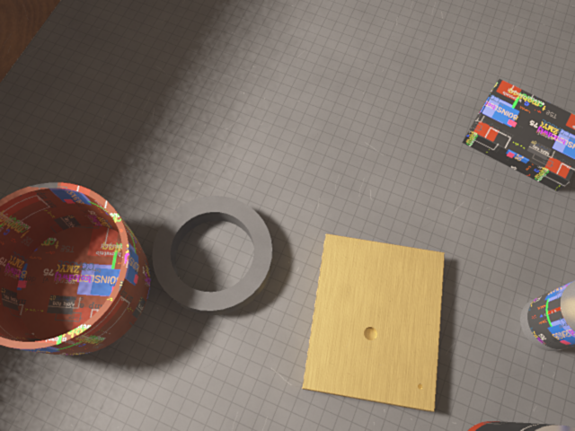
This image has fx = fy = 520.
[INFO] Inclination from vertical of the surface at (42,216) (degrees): 3°
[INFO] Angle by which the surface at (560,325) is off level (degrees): 90°
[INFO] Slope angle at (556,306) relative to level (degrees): 90°
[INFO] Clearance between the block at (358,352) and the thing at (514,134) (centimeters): 12.5 centimetres
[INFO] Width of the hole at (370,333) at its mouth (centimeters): 1.2 centimetres
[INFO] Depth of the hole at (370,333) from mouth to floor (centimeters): 0.8 centimetres
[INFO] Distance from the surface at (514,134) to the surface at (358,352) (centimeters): 26.6 centimetres
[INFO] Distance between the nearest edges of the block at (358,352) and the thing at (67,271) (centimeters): 15.1 centimetres
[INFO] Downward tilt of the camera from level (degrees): 69°
